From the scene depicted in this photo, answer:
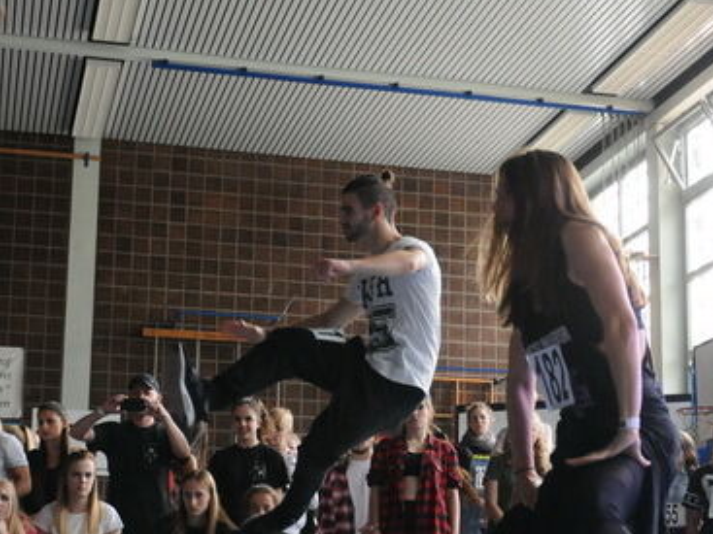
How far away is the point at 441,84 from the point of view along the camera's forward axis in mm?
15685

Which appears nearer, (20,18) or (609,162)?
(20,18)

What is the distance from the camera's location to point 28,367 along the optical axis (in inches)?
653

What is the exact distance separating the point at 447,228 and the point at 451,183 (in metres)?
0.62

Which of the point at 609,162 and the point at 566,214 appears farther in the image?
the point at 609,162

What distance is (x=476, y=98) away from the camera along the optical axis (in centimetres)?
1578

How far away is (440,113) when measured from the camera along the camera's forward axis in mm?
16666

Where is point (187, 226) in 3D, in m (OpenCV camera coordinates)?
(-2.03, -0.49, 17.46)

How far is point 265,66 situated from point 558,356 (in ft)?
39.3

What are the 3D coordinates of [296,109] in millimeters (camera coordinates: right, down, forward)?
(-682, -1793, 16568)

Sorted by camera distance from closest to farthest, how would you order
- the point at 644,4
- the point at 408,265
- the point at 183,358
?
the point at 408,265 < the point at 183,358 < the point at 644,4

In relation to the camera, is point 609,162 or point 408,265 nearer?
point 408,265

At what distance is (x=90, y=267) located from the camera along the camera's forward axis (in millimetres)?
16954

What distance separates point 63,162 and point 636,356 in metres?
14.6

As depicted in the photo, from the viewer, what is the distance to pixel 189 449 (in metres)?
7.69

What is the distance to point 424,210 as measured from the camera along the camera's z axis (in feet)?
60.1

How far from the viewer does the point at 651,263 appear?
53.0 feet

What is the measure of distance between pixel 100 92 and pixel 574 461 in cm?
1313

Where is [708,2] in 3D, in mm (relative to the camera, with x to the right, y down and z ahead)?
(3321, -2493, 13525)

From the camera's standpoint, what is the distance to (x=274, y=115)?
16767 mm

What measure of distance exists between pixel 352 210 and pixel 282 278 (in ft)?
42.3

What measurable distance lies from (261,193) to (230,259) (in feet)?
3.16

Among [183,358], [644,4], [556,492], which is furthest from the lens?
[644,4]
